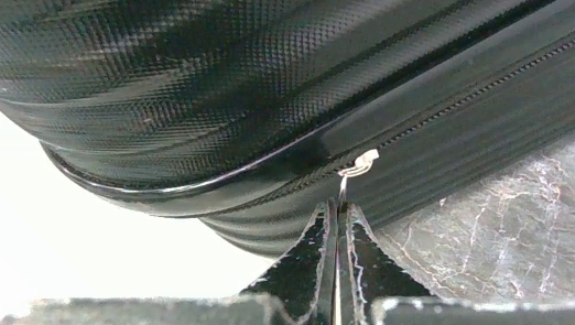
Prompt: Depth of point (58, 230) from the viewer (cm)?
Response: Depth: 30 cm.

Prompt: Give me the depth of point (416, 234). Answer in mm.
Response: I'd estimate 232 mm.

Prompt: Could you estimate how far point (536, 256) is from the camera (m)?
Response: Close to 0.21 m.

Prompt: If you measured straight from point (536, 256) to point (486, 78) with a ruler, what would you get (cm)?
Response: 11 cm

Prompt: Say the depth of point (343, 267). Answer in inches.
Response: Roughly 4 in from the viewpoint.

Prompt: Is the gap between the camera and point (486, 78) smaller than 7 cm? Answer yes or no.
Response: No.

